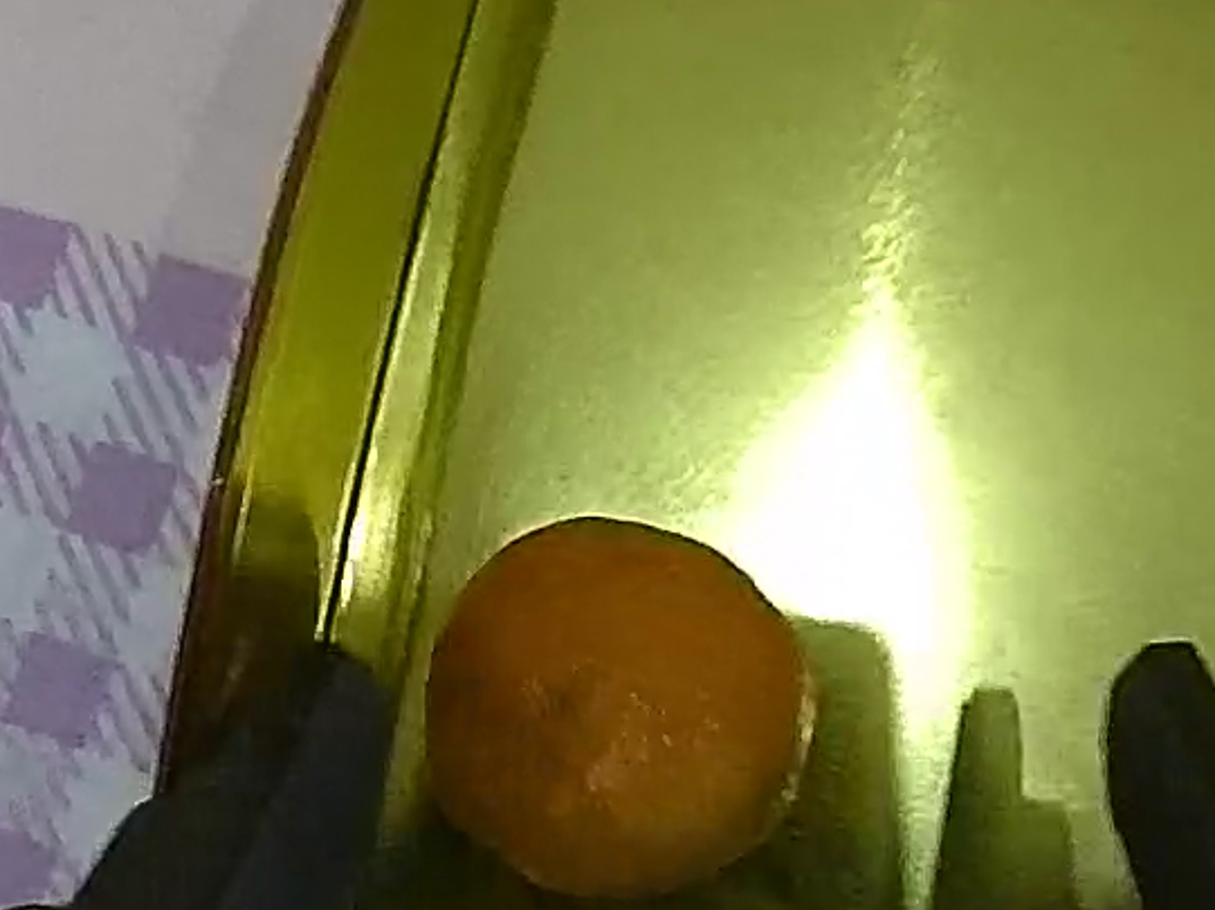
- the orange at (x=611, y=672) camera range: 129 millimetres
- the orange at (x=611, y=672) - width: 39 millimetres
